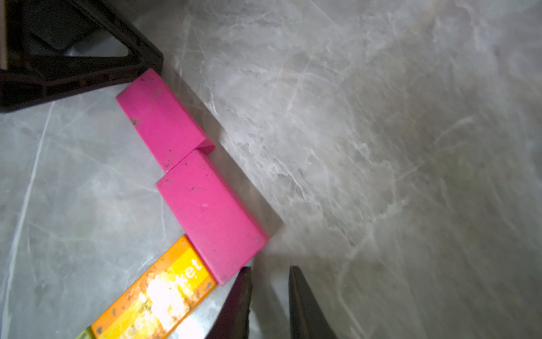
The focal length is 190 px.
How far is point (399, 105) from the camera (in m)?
0.114
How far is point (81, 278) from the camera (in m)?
0.109
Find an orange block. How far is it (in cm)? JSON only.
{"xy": [177, 281], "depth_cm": 8.9}
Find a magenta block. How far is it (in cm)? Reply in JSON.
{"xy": [226, 234], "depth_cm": 9.2}
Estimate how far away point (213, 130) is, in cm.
12.1
